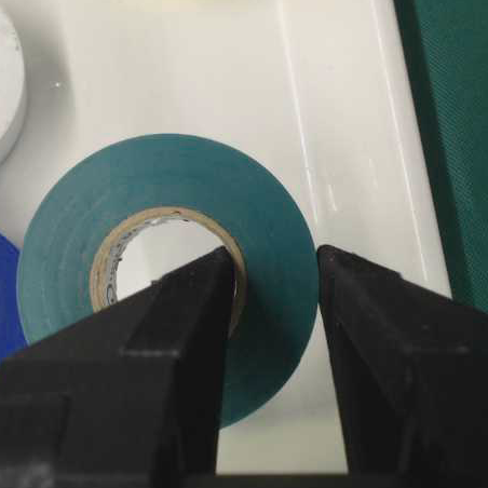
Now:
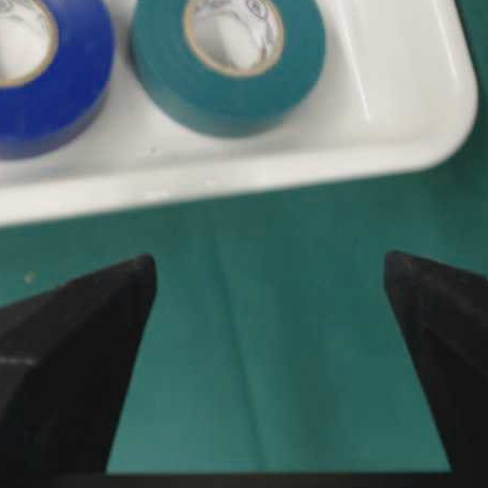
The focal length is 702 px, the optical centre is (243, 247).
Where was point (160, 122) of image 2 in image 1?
hidden
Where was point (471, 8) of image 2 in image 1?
[477, 243]
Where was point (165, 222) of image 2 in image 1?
out of view
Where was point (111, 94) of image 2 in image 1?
hidden
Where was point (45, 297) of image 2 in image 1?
on the gripper
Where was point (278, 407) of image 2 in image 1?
out of view
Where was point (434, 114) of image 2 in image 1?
hidden
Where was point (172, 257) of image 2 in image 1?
out of view
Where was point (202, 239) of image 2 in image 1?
out of view
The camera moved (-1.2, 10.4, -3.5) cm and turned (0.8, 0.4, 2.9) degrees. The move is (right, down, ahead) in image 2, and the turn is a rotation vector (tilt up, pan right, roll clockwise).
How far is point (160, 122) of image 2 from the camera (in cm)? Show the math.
Same point in image 1: hidden, so can't triangulate
Depth by eye ≈ 26.1 cm
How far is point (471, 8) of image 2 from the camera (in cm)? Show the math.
Same point in image 1: (477, 243)
Lens distortion: small
Without the rotation = (477, 243) rotated by (-0.8, -0.4, -2.9) degrees = (471, 241)
Parallax in y = 241 − 8 = 233 px
Pixels from centre = 241 − 247 = -6 px
Depth = (focal length × move down − pixels from centre × move ahead) / parallax = (702 × 10.4 − (-6) × (-3.5)) / 233 = (7300.8 − 21) / 233 = 7279.8 / 233 = 31.2 cm
